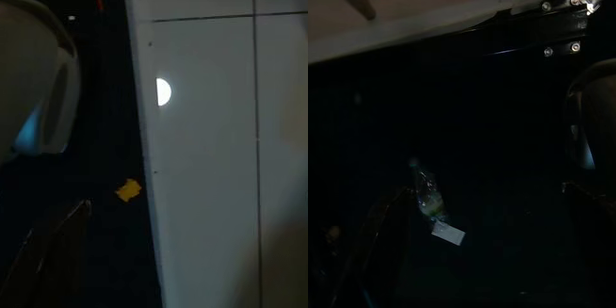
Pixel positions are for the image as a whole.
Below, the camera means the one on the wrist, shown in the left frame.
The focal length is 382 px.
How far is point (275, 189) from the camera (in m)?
0.700
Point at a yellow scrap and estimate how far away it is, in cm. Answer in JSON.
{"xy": [127, 189], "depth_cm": 63.0}
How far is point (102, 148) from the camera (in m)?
0.619
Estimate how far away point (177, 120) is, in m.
0.634
